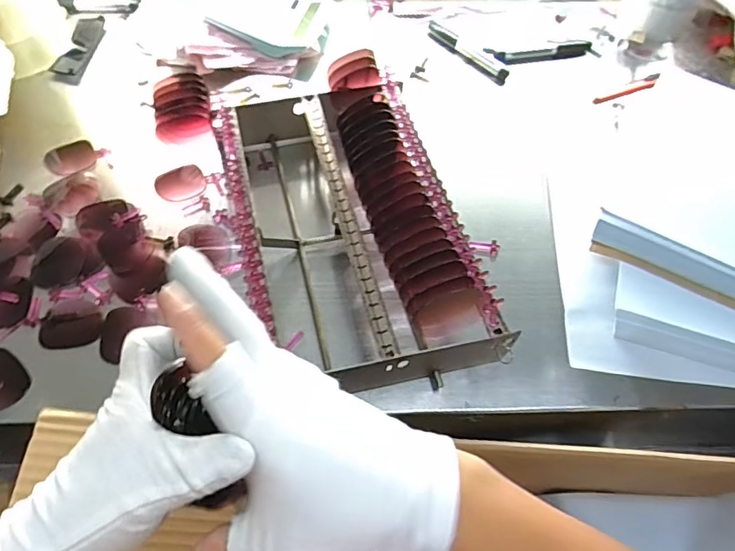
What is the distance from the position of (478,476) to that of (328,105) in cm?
40.4

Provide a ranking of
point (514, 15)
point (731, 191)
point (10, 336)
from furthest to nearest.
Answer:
1. point (514, 15)
2. point (731, 191)
3. point (10, 336)

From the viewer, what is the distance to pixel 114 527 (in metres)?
0.208

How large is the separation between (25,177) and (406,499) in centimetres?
54.6

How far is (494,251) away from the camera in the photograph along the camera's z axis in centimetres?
52.1

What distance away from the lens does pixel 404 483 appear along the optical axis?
22.5cm

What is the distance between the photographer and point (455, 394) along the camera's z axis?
442mm

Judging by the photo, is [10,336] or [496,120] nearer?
[10,336]

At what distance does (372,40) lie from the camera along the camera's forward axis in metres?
0.694

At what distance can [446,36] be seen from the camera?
70.4cm

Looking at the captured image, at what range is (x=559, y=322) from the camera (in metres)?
0.484

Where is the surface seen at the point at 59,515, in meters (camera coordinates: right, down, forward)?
(-0.130, 0.102, 0.212)

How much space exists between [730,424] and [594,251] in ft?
0.783

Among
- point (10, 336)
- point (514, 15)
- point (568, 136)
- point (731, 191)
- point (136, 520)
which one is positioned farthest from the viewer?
point (514, 15)

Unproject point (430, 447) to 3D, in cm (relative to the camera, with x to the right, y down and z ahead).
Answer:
(2.9, 8.0, 24.4)

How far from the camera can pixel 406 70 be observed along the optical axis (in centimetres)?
66.8

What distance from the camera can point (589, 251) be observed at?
0.508 m

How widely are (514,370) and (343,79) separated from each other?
32.0 cm

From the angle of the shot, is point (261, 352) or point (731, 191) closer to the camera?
point (261, 352)

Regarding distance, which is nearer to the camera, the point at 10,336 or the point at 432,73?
the point at 10,336

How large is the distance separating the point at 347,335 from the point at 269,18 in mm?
448

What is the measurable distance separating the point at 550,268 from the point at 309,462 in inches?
14.35

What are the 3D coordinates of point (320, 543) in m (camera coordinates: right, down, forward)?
(-0.020, 0.116, 0.223)
